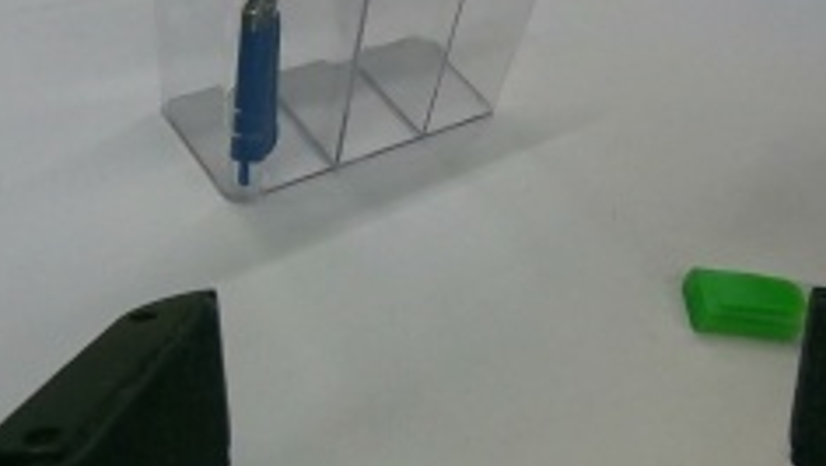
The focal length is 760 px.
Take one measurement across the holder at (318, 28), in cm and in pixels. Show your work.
Real size ≈ 12.9 cm
Endpoints: (159, 28), (523, 28)
Apparent size = 523 − 159 = 364 px
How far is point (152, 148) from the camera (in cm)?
26.9
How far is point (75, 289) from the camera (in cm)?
22.8
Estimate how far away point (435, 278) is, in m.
0.264
